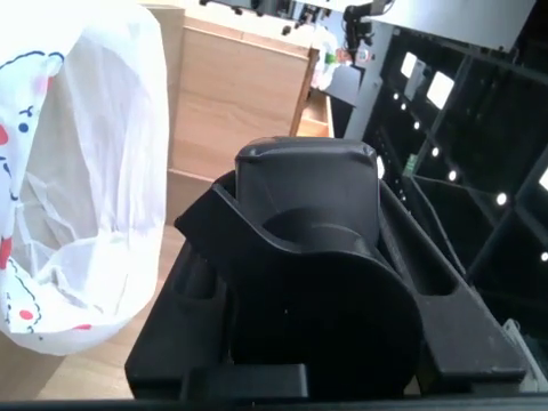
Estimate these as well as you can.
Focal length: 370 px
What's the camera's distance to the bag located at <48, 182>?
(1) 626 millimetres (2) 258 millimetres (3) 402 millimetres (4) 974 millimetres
(3)

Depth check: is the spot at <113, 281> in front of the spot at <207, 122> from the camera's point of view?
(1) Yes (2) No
(1)

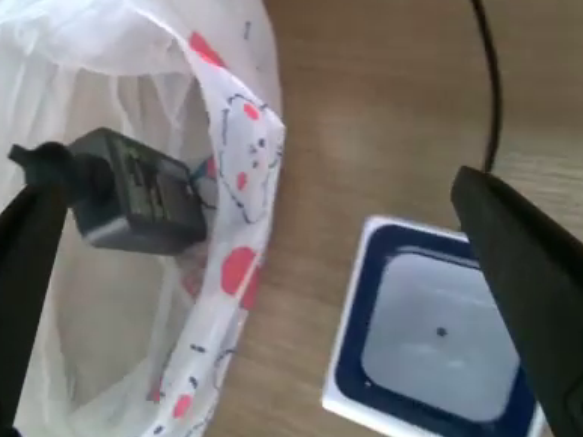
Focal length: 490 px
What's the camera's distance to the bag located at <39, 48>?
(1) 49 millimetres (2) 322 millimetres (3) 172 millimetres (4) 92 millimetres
(2)

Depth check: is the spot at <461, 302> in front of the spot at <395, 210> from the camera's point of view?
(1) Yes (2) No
(1)

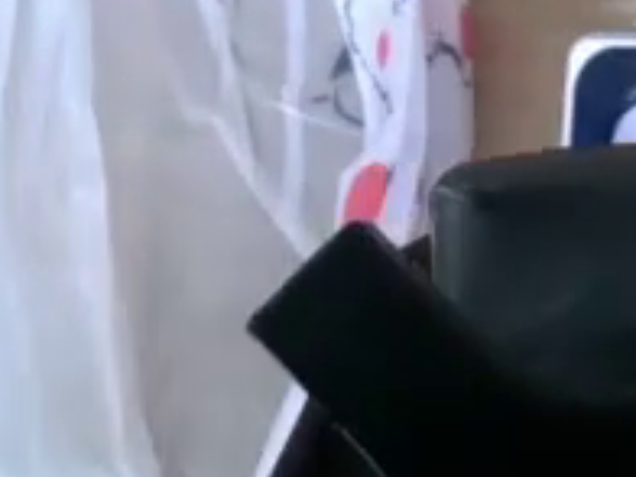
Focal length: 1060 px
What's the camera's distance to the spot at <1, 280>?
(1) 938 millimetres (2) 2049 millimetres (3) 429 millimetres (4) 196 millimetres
(3)

